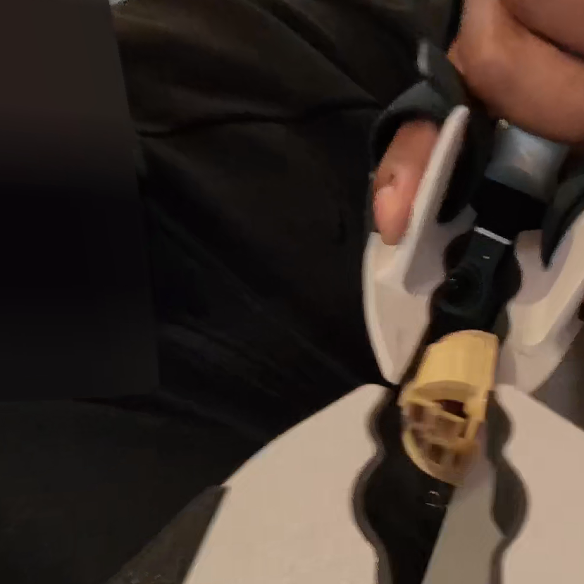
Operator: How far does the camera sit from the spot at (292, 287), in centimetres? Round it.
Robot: The depth of the spot at (292, 287) is 31 centimetres.
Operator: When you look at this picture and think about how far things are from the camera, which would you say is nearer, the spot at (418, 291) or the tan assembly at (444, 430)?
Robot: In this photo, of the spot at (418, 291) and the tan assembly at (444, 430), the one closer to the camera is the tan assembly at (444, 430).
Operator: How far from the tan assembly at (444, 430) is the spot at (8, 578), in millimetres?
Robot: Between the spot at (8, 578) and the tan assembly at (444, 430), the distance is 182 millimetres.
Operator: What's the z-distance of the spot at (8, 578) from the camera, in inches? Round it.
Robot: From the lens, the spot at (8, 578) is about 9 inches away.
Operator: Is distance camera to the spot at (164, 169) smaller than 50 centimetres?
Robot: Yes
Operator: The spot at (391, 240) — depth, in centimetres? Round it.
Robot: In this image, the depth of the spot at (391, 240) is roughly 17 centimetres.
